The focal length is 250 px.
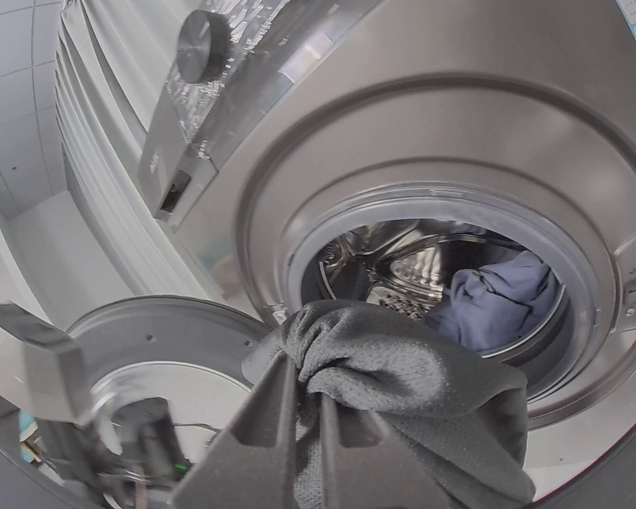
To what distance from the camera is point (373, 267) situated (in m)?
0.631

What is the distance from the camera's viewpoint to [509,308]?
33.9 centimetres

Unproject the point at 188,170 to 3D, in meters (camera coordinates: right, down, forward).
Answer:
(-0.144, -0.091, 0.245)

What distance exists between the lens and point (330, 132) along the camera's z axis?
0.161 meters

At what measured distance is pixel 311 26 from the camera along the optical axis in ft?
0.363

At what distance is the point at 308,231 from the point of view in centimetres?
22.5

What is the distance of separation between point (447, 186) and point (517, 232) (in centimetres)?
5.6

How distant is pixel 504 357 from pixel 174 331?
1.420 ft

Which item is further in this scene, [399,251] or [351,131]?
[399,251]

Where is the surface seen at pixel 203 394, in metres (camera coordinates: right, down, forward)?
(-0.152, 0.195, 0.301)

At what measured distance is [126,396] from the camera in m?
0.259

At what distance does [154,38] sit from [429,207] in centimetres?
122.7

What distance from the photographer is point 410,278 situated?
59.8cm

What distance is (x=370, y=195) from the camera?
177mm

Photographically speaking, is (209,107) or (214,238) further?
(214,238)

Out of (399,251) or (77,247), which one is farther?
(77,247)

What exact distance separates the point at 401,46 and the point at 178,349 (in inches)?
15.02
